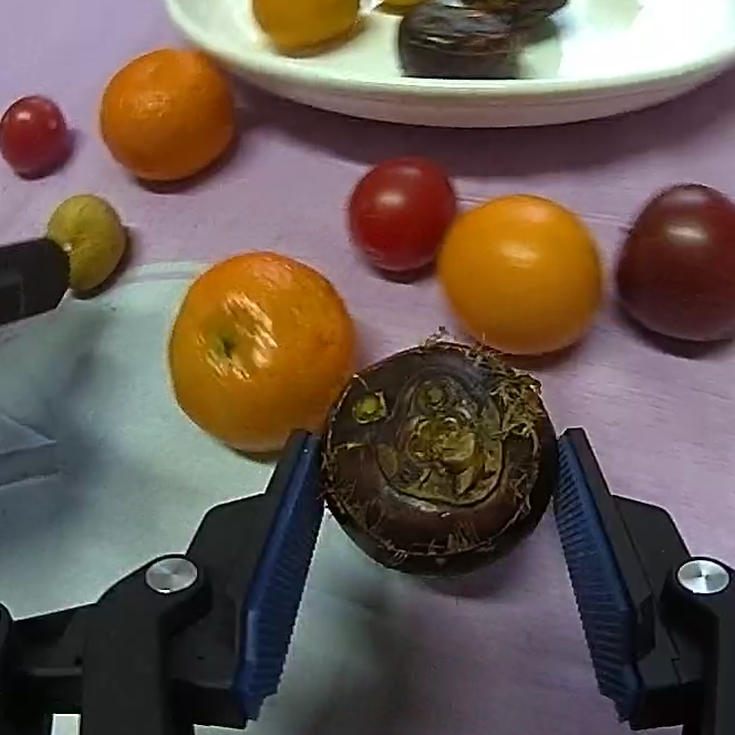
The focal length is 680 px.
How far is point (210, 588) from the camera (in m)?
0.075
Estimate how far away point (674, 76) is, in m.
0.183
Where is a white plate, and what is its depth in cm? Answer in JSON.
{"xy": [703, 8], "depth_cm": 25.7}
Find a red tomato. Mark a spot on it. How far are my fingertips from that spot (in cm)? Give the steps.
Where the fingertips would meet: pixel (445, 463), depth: about 12.9 cm
Red tomato: pixel (402, 207), depth: about 17.2 cm
Ahead = object depth - fingertip depth = 17.2 - 12.9 = 4.3 cm
Right of the fingertips: about -1.1 cm
Down from the fingertips: about -5.4 cm
Total distance = sqrt(ahead^2 + right^2 + down^2) = sqrt(4.3^2 + (-1.1)^2 + (-5.4)^2) = 7.0 cm
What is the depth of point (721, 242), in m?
0.146
